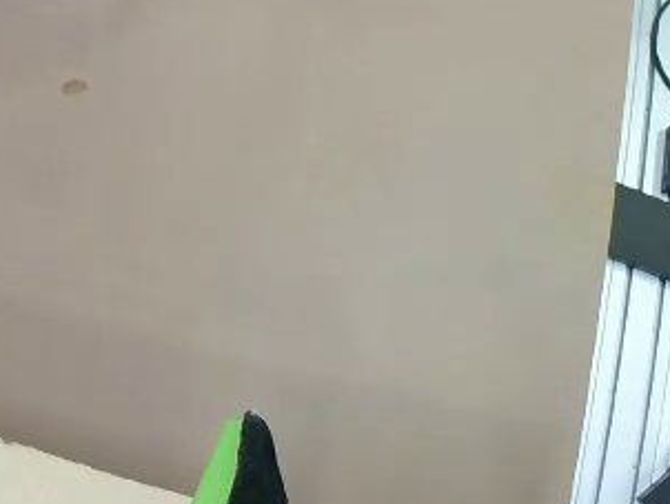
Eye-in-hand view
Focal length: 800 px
- In this image, is point (x=198, y=85) over 1 meter away from the camera? Format: JSON
- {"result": false}
- Distance of point (x=178, y=449) from the lens? I need it in meters. Format: JSON
- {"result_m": 0.464}
- How far apart are point (x=498, y=3) and point (x=265, y=256) in real space, point to point? I need it in meters. Format: JSON
- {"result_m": 0.230}
- How far does the camera sit from point (x=265, y=256)? I need it in meters. Format: JSON
- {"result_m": 0.485}
- depth of point (x=76, y=369)
I need it in meters. Format: JSON
- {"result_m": 0.473}
